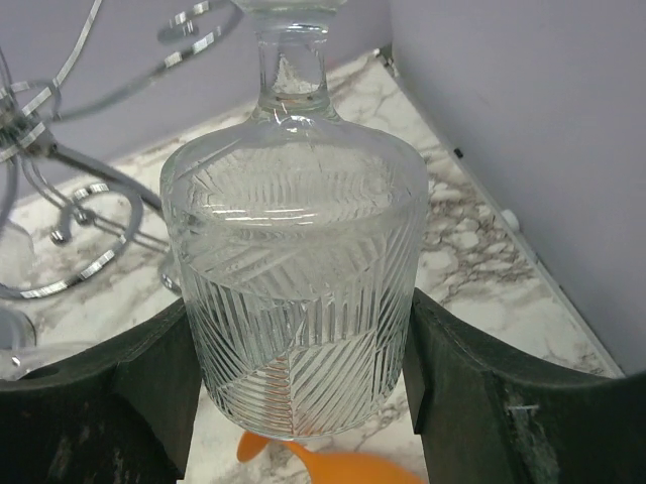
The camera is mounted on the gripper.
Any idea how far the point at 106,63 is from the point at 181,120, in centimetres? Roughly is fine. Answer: 13 centimetres.
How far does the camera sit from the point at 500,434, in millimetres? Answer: 68 millimetres.
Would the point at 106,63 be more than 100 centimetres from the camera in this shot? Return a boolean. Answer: False
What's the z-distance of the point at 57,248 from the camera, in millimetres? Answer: 579 millimetres.
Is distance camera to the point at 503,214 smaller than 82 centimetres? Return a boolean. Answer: True
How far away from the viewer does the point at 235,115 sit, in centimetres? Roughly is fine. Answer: 64 centimetres.
